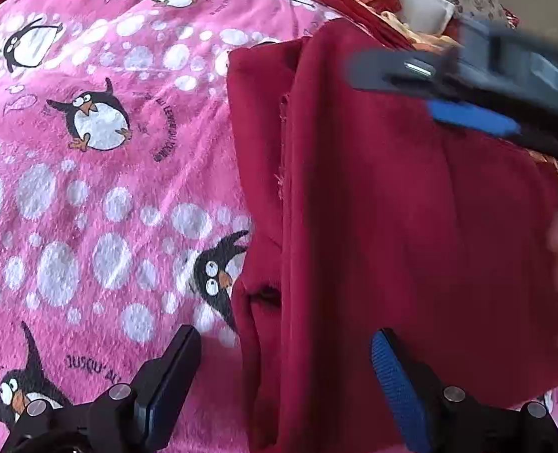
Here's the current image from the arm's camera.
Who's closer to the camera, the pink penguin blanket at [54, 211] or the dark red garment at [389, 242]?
the pink penguin blanket

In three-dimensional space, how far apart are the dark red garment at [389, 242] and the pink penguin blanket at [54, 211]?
146 millimeters

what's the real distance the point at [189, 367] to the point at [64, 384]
50 millimeters

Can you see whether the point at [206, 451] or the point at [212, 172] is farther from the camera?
the point at [212, 172]

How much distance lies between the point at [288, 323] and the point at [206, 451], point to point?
63 millimeters

